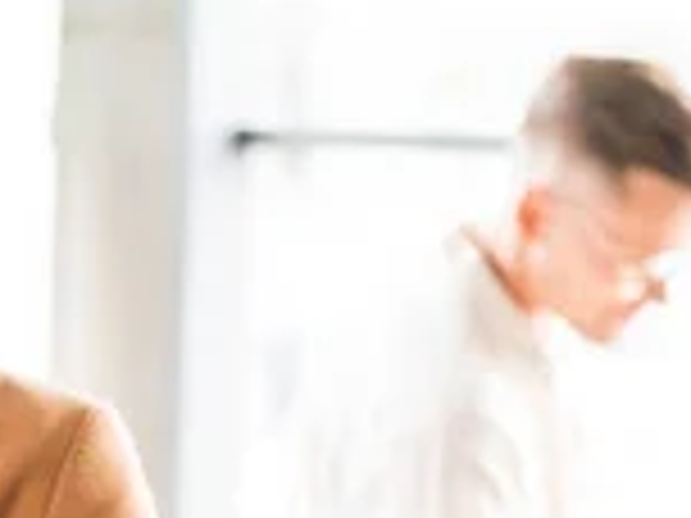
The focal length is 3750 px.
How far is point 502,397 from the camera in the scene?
3132 millimetres

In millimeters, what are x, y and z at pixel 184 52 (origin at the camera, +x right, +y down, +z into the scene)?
(-151, -194, 3515)

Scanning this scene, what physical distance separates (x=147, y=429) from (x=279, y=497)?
0.23 metres

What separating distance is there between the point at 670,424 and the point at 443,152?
0.39 metres

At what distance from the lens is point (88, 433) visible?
2.35m

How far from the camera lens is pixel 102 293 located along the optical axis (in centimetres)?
359

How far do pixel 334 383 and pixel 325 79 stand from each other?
39cm

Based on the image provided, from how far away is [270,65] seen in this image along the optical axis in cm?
360

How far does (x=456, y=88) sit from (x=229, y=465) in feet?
1.47

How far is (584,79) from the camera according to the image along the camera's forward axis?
3144 millimetres

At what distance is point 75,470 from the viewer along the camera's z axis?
2.33 meters

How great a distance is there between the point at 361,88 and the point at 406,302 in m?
0.35

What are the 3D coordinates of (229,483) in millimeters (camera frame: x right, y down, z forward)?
(-112, 218, 3640)

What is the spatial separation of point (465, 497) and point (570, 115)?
1.08 feet

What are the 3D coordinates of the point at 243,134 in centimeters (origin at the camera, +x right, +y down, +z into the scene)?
(-10, -12, 358)

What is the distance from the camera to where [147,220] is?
140 inches

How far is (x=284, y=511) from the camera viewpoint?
3336 mm

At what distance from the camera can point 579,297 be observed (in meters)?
3.14
